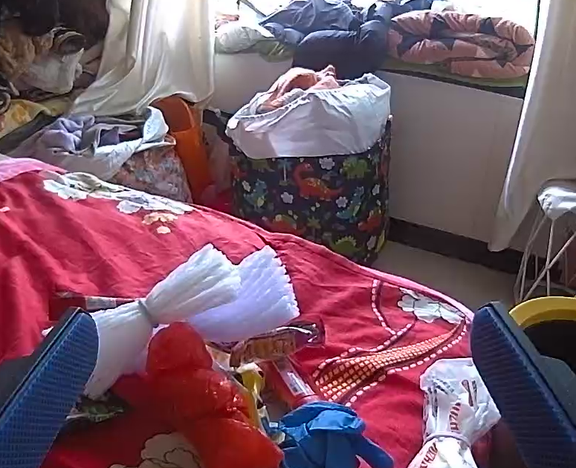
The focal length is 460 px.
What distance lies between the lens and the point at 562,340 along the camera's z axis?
458 mm

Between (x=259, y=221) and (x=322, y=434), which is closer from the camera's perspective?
(x=322, y=434)

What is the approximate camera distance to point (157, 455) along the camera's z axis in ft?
0.88

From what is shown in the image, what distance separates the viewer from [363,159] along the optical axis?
1288 millimetres

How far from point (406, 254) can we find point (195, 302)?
143.7 centimetres

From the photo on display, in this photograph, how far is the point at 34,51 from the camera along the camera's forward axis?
140.9cm

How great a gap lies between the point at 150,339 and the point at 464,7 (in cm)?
160.5

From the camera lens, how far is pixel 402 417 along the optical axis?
13.05 inches

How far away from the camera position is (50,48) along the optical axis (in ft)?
4.77

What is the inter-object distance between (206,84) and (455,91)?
3.162 feet

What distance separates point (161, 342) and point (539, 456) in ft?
0.83

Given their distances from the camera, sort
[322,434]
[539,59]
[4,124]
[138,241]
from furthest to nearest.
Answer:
[4,124]
[539,59]
[138,241]
[322,434]

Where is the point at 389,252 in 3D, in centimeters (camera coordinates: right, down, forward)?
(36.8, 7.2, 164.6)

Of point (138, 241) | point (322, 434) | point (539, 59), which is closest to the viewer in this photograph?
point (322, 434)

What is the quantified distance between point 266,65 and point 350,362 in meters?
1.57

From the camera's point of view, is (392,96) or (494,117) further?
(392,96)

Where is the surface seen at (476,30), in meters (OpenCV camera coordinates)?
(0.653, -0.680, 1.360)

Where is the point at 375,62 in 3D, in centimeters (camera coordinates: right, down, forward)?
(30.9, -59.1, 149.5)

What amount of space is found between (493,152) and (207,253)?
4.566 feet

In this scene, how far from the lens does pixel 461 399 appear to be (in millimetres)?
299

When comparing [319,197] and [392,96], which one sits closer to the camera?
[319,197]

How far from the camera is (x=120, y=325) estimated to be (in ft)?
0.95

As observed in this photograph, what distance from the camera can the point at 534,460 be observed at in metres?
0.07
